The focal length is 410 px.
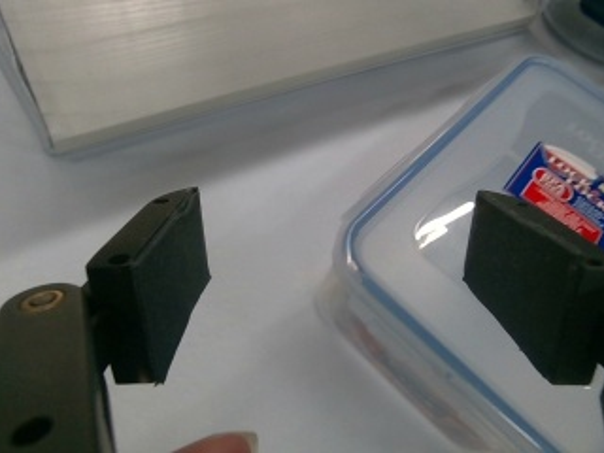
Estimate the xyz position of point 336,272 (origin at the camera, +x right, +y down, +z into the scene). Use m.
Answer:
(0.019, 0.024, 0.217)

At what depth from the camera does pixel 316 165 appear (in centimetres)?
24.9

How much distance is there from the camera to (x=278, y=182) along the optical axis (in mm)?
238

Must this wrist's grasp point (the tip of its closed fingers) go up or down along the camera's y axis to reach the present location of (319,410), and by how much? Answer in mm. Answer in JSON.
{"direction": "down", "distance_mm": 75}

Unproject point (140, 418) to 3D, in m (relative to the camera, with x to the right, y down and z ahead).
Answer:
(-0.066, 0.079, 0.168)

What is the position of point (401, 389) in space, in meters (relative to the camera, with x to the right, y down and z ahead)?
(0.048, 0.078, 0.195)

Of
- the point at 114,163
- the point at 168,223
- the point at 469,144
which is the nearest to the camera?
the point at 168,223

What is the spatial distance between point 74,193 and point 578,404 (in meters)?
0.276

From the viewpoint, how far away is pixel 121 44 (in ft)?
0.803

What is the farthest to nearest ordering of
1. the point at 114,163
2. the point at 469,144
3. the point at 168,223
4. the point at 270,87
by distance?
1. the point at 270,87
2. the point at 114,163
3. the point at 469,144
4. the point at 168,223

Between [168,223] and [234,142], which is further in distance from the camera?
[234,142]

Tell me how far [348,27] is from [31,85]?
20.3cm

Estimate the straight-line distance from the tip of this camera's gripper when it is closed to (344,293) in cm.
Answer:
10.4

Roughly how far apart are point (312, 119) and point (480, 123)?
110 millimetres

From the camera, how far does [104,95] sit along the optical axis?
0.226 meters

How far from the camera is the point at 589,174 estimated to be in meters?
0.185

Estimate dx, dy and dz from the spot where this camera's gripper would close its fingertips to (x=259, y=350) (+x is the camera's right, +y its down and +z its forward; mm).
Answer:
(-31, 50, 78)

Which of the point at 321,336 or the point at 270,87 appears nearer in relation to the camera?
the point at 321,336

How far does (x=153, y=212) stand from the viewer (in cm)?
9.5

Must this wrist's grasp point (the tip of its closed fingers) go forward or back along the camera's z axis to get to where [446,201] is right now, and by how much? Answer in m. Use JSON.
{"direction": "forward", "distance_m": 0.060}

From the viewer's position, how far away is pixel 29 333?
2.54 inches

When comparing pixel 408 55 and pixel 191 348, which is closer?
pixel 191 348

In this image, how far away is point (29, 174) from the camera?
210mm

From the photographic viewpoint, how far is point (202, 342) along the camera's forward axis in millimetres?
188

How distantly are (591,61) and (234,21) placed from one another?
12.48 inches

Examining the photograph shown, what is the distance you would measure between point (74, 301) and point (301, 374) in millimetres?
135

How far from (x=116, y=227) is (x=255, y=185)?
0.076 m
